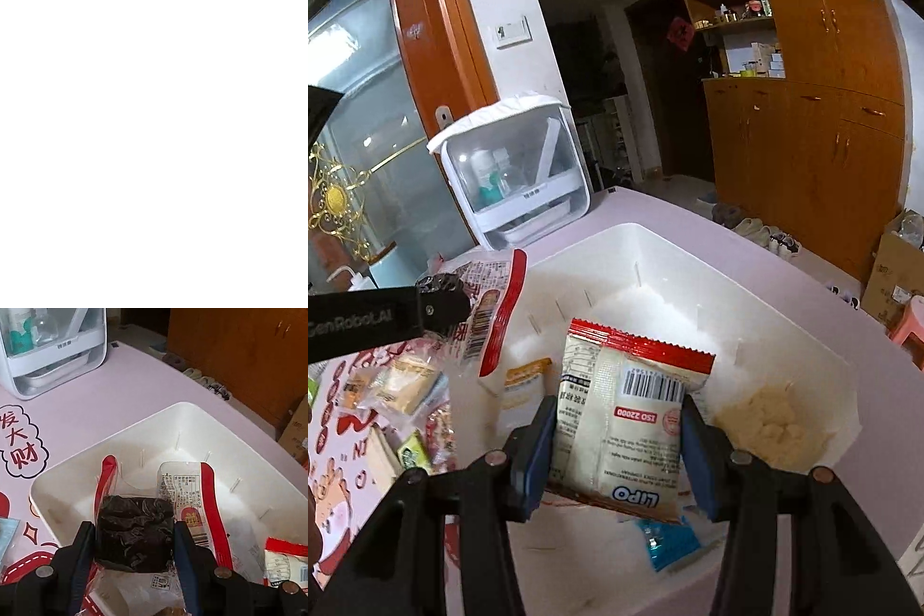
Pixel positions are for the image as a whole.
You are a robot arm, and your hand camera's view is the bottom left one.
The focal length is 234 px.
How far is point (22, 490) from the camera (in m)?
0.326
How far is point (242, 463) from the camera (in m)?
0.291
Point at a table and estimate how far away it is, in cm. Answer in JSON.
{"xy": [132, 383], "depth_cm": 50.7}
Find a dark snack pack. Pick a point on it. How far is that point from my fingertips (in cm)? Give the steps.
Where the fingertips would meet: at (129, 530), depth ≈ 13.1 cm
Dark snack pack: at (136, 532), depth ≈ 11.1 cm
Ahead = object depth - fingertip depth = 11.1 - 13.1 = -2.0 cm
Right of the fingertips ≈ 0.3 cm
Down from the fingertips ≈ -0.4 cm
Distance = √(ahead² + right² + down²) = √((-2.0)² + 0.3² + (-0.4)²) = 2.1 cm
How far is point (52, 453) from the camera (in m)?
0.372
